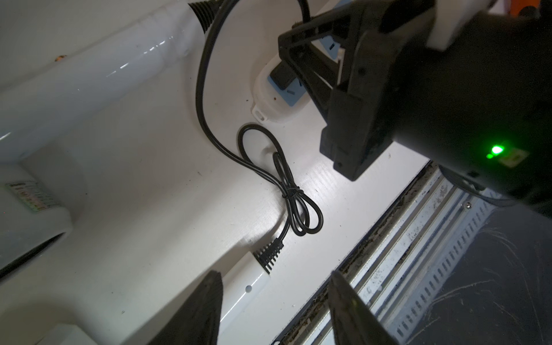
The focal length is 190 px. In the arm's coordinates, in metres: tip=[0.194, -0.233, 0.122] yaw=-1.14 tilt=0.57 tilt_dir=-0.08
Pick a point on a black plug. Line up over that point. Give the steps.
Black plug: pixel (283, 74)
Where the gripper would land: (243, 226)
Error right in the image: about 0.031 m
Error up in the image: about 0.134 m
Image right, in the arm's axes = (cos(yaw), sin(yaw)) = (cos(-1.14), sin(-1.14)) = (0.418, -0.909)
Image up, in the arm's axes = (-sin(yaw), cos(yaw)) = (0.909, 0.418)
Move = error right * image right + error up * image up = 0.031 * (0.418, -0.909) + 0.134 * (0.909, 0.418) = (0.135, 0.028) m
Goal = tip + move = (0.194, -0.233) + (0.135, 0.028) = (0.329, -0.205) m
Distance to move = sqrt(0.135^2 + 0.028^2) = 0.138 m
Already lined up (within 0.02 m)? 0.138 >= 0.02, so no
